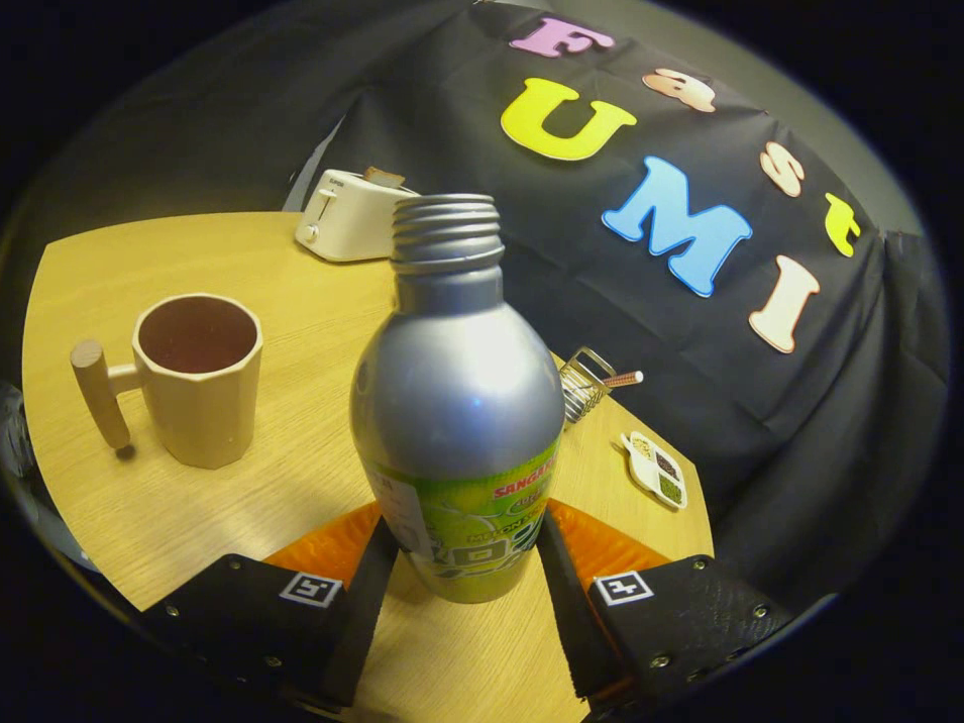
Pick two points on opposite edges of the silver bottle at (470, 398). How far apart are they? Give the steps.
Actual size ~ 5.7 cm
Edges: (355, 374), (565, 419)
Apparent size = sqrt((565 - 355)**2 + (419 - 374)**2) = 215 px
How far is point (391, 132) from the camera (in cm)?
72.2
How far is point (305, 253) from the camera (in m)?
0.505
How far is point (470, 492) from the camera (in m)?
0.080
